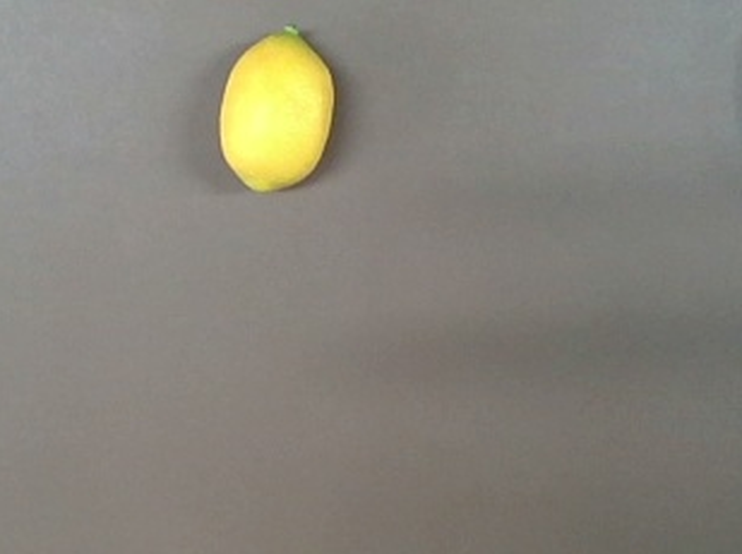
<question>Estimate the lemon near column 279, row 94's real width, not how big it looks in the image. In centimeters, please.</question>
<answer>Looks like 6.1 centimeters.</answer>
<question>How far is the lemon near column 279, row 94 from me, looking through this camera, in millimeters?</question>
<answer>Approximately 502 millimeters.</answer>
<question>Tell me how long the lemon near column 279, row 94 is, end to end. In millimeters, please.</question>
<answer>86 millimeters end to end.</answer>
